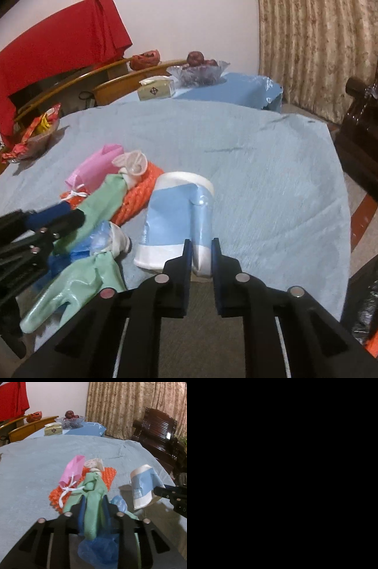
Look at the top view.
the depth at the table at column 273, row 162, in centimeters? Maybe 23.4 cm.
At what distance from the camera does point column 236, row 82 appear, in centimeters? About 64.3 cm.
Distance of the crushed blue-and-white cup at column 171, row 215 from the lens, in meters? Roughly 0.139 m.
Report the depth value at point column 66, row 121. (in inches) It's roughly 27.4 in from the lens.
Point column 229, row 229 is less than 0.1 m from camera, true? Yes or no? no
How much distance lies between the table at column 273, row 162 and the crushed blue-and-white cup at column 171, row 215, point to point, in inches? They're about 6.9 in apart.
